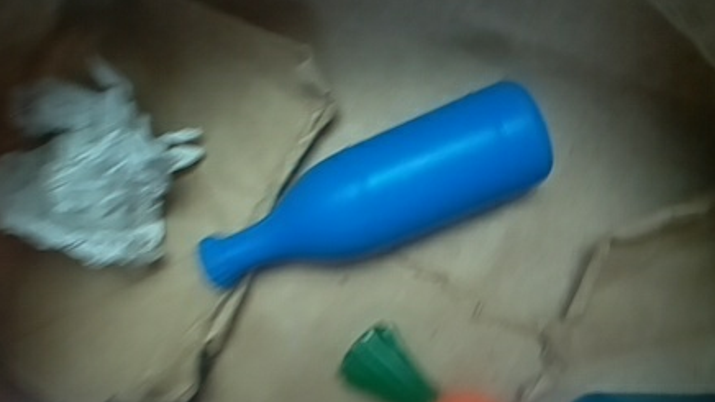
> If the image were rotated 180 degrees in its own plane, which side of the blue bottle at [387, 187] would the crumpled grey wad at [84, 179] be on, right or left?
right
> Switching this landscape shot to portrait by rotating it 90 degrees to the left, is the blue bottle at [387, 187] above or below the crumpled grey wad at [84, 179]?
above
